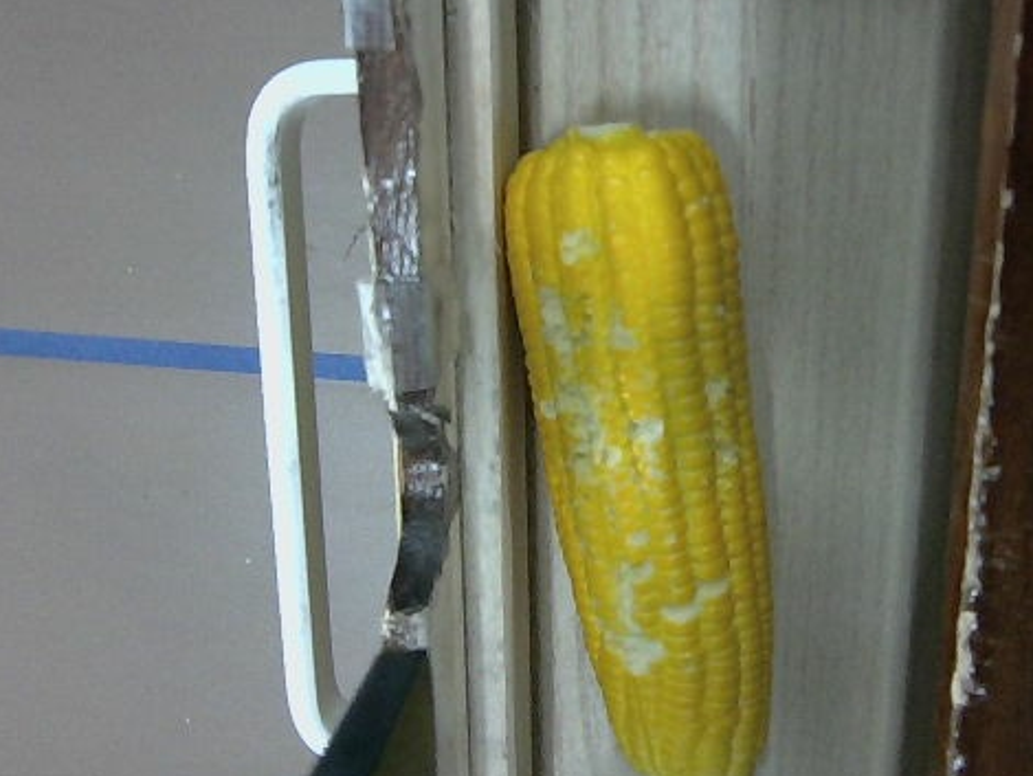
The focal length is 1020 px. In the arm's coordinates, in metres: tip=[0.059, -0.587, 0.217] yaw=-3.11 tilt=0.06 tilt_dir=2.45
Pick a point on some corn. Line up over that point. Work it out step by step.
Corn: at (618, 225)
Going straight down, the gripper lands at: (706, 535)
Offset right in the image ≈ -0.017 m
Offset up in the image ≈ 0.067 m
Image right, in the arm's axes = (cos(yaw), sin(yaw)) = (cos(-3.11), sin(-3.11)) = (-1.000, -0.032)
Image up, in the arm's axes = (-sin(yaw), cos(yaw)) = (0.032, -1.000)
Move = offset right × image right + offset up × image up = -0.017 × (-1.000, -0.032) + 0.067 × (0.032, -1.000) = (0.019, -0.066) m
Target = tip + move = (0.059, -0.587) + (0.019, -0.066) = (0.078, -0.653) m
Length of the move = √(0.019² + (-0.066)²) = 0.069 m
Lined up before the move (within 0.02 m)? 0.069 ≥ 0.02, so no
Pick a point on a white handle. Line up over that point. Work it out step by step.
White handle: at (326, 78)
Going straight down, the gripper lands at: (706, 535)
Offset right in the image ≈ -0.077 m
Offset up in the image ≈ 0.096 m
Image right, in the arm's axes = (cos(yaw), sin(yaw)) = (cos(-3.11), sin(-3.11)) = (-1.000, -0.032)
Image up, in the arm's axes = (-sin(yaw), cos(yaw)) = (0.032, -1.000)
Move = offset right × image right + offset up × image up = -0.077 × (-1.000, -0.032) + 0.096 × (0.032, -1.000) = (0.080, -0.094) m
Target = tip + move = (0.059, -0.587) + (0.080, -0.094) = (0.139, -0.681) m
Length of the move = √(0.080² + (-0.094)²) = 0.123 m
Lined up before the move (within 0.02 m)? 0.123 ≥ 0.02, so no
